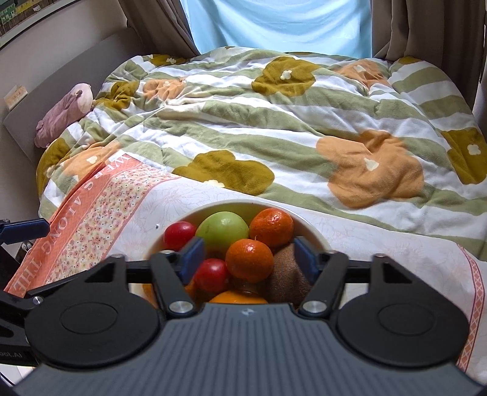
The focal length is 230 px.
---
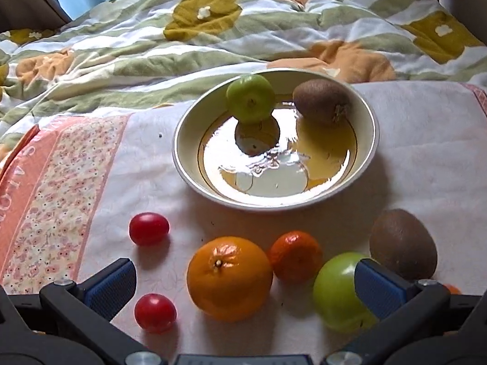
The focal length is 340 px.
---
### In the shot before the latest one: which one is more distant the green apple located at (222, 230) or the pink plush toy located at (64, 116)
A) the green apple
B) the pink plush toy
B) the pink plush toy

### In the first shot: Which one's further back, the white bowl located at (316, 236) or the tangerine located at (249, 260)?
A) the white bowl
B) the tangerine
A) the white bowl

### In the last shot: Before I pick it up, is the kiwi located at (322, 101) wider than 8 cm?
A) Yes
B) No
B) No

